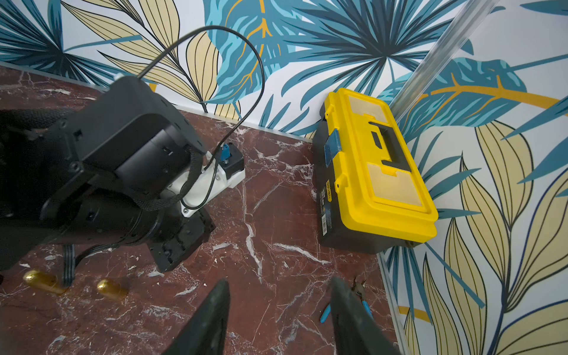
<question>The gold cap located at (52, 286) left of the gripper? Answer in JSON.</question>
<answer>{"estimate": true}</answer>
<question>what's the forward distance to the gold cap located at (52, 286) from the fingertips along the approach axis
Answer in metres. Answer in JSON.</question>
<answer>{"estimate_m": 0.117}</answer>
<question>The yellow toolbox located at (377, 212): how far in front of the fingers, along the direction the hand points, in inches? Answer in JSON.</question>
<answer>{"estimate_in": 7.9}</answer>
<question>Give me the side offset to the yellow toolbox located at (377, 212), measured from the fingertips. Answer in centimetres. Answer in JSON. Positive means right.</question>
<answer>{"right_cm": 15.6}</answer>
